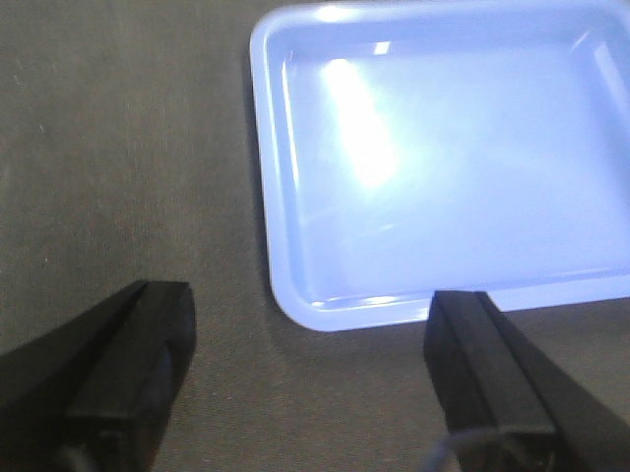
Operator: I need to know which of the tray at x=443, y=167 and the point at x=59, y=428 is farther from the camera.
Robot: tray at x=443, y=167
